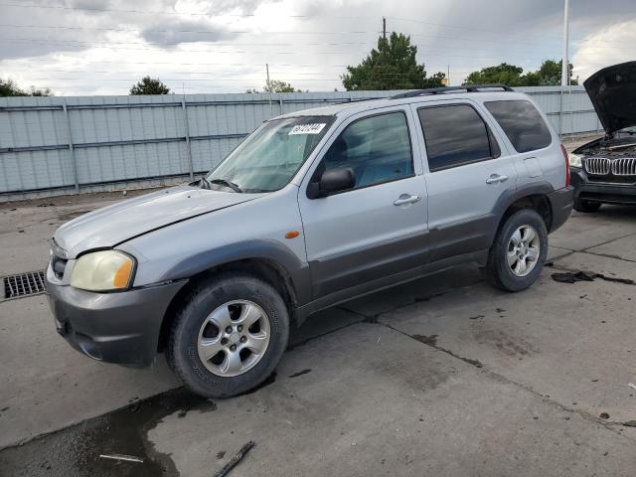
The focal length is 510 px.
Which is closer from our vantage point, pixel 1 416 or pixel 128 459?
pixel 128 459

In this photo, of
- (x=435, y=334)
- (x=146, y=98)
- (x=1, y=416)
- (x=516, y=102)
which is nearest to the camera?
(x=1, y=416)

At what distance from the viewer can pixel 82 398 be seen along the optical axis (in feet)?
11.1

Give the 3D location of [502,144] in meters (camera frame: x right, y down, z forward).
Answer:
(1.63, -0.83, 4.55)

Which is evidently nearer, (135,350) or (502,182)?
(135,350)

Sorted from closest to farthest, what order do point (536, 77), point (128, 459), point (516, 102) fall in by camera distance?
point (128, 459) < point (516, 102) < point (536, 77)

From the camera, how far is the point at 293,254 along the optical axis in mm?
3381

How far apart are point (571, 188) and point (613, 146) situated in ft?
10.4

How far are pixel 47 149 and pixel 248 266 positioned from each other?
12.1 meters

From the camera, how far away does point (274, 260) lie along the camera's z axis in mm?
3322

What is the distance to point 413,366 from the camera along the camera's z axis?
3520mm

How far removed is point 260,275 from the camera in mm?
3416

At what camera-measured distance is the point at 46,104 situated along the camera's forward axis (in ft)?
42.7

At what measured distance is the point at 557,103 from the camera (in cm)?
2322

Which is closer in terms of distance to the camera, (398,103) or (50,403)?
(50,403)

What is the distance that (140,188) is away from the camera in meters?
14.5

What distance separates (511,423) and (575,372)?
2.65ft

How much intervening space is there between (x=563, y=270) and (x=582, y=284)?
47 cm

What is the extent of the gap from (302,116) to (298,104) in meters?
12.9

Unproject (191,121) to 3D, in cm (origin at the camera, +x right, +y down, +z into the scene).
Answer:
(-370, -341, 1499)

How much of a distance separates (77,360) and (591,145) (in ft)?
25.3

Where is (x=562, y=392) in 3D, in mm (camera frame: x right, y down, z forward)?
(1469, 920, 3080)

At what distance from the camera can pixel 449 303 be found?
4.66 metres
